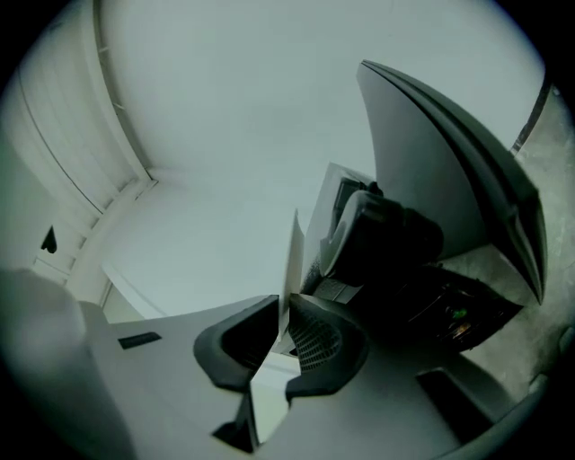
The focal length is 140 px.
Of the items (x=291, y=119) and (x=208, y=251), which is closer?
(x=291, y=119)

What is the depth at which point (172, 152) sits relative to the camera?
835 millimetres

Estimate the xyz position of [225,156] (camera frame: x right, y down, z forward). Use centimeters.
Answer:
(-40.0, -46.9, 77.5)

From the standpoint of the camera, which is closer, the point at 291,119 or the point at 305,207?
the point at 291,119

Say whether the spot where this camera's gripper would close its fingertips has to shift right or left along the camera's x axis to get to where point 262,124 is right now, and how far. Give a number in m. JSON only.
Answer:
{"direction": "left", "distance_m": 0.113}

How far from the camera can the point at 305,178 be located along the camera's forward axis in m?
0.753

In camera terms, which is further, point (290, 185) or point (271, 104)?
point (290, 185)

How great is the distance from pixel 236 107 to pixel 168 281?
1.059 metres

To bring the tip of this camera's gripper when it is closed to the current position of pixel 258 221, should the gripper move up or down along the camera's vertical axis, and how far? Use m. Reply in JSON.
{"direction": "up", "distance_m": 0.103}

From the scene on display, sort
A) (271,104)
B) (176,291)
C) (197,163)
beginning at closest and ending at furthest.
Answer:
(271,104), (176,291), (197,163)

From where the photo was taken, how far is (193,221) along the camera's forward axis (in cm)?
86.6

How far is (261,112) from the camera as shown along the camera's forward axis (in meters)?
0.531

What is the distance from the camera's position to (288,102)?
1.549 feet

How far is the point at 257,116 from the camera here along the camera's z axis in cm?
54.9

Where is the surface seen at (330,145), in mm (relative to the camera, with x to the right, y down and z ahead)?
(208, -404, 576)

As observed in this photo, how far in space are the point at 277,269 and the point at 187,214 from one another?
2.627 feet

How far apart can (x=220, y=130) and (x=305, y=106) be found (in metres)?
0.497

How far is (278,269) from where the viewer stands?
72.1 centimetres

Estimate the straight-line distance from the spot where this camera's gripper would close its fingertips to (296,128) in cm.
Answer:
69.7

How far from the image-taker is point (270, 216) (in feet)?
2.935

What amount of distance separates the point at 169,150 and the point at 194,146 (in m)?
0.349

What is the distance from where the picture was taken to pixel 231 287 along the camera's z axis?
2.174ft

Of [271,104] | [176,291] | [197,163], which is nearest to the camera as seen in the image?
[271,104]

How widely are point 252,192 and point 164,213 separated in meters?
0.787

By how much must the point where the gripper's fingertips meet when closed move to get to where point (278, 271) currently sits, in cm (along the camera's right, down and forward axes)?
(-4.0, 17.9, 60.9)

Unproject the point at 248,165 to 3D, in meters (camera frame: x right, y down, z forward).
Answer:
(-0.240, -0.396, 0.788)

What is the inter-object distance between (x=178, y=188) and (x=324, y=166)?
128.6 centimetres
